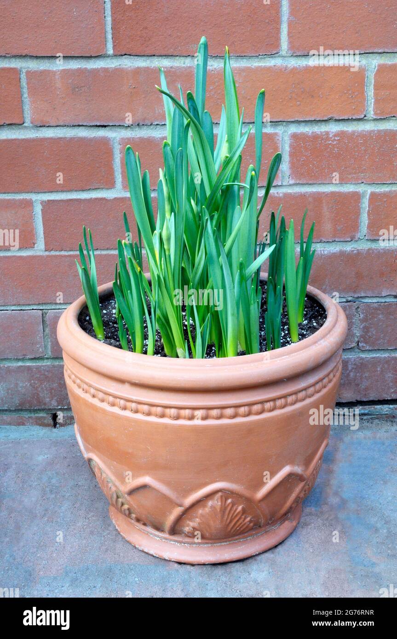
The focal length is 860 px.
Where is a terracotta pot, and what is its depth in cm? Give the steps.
Position in the image: (203, 437)
Edge pixels: (78, 437), (326, 440)
Size in the image = √((326 − 78)² + (440 − 437)²) = 248 px
Real size ≈ 27.1 cm
Distance = focal length × real size ÷ size in the image = 860 × 27.1 ÷ 248 = 94.0 cm
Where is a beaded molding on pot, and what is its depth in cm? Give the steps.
Position in the image: (203, 413)
Edge pixels: (66, 380), (333, 378)
Size in the image = √((333 − 66)² + (380 − 378)²) = 267 px
Real size ≈ 28.4 cm
Distance = focal length × real size ÷ size in the image = 860 × 28.4 ÷ 267 = 91.5 cm
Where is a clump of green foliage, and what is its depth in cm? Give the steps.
Position in the image: (204, 237)
Edge pixels: (198, 357), (204, 37)
Size in the image = √((204 − 198)² + (357 − 37)²) = 320 px
Real size ≈ 35.4 cm
Distance = focal length × real size ÷ size in the image = 860 × 35.4 ÷ 320 = 95.1 cm
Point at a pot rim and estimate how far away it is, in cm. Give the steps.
Position in the image: (203, 368)
Edge pixels: (67, 355), (341, 347)
Size in the image = √((341 − 67)² + (355 − 347)²) = 274 px
Real size ≈ 29.0 cm
Distance = focal length × real size ÷ size in the image = 860 × 29.0 ÷ 274 = 91.0 cm
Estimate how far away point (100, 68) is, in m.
1.135
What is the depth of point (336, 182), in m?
1.197
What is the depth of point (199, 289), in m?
0.967
